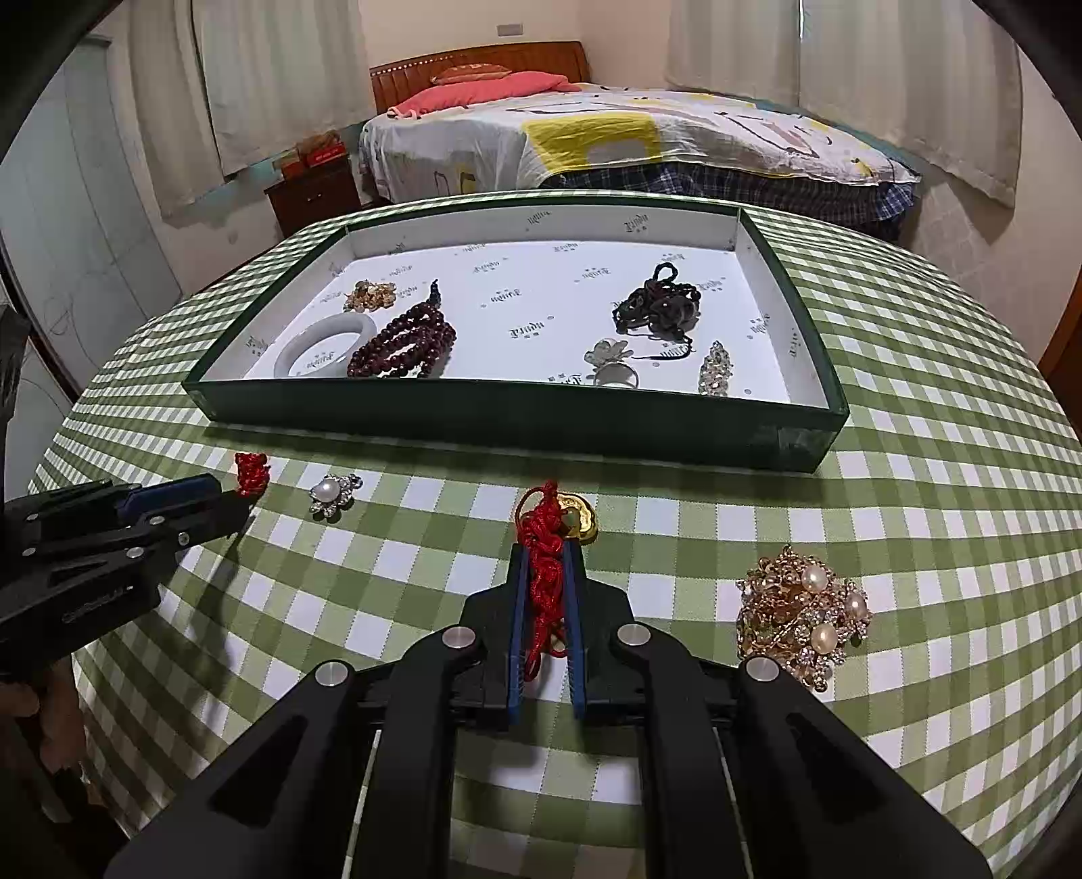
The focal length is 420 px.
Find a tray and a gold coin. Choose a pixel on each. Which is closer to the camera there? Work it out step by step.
Tray: pixel (531, 272), depth ≈ 25.1 cm
Gold coin: pixel (580, 517), depth ≈ 13.6 cm
Compare the depths: 13.6 < 25.1
Closer: gold coin
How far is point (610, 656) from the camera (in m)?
0.073
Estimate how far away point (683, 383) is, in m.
0.173
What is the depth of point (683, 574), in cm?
12.3
